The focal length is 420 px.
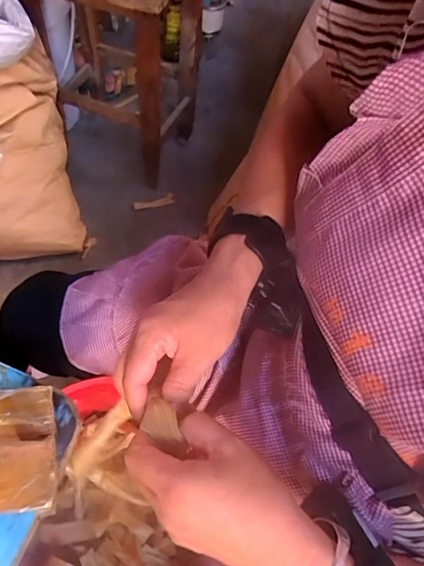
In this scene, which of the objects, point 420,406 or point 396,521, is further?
point 396,521

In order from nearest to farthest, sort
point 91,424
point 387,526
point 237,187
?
1. point 387,526
2. point 91,424
3. point 237,187

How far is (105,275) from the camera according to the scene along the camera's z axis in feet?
1.497

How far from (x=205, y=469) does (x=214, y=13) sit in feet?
4.481

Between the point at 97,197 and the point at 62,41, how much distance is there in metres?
0.354

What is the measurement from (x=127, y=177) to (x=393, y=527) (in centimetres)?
97.0

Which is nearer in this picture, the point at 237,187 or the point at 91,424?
the point at 91,424

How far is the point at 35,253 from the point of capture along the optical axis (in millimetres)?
949

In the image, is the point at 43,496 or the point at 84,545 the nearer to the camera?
the point at 43,496

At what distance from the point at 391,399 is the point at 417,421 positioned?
0.053ft

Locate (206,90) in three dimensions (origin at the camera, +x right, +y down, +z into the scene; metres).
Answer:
(-0.043, -0.537, 1.297)

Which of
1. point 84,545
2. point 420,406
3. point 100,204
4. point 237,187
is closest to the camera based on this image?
point 420,406

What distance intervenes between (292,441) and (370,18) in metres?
0.283

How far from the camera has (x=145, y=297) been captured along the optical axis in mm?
439

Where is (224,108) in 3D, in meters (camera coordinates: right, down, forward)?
(0.009, -0.480, 1.289)

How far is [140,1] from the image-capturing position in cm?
73.4

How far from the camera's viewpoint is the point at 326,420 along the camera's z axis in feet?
1.041

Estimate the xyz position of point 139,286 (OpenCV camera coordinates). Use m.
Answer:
(-0.083, 0.007, 0.444)

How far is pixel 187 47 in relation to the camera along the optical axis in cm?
97.8

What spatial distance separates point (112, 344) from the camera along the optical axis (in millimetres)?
433

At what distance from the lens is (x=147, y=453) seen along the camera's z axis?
0.258 meters

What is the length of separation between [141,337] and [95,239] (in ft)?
2.543

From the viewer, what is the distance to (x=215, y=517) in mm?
234
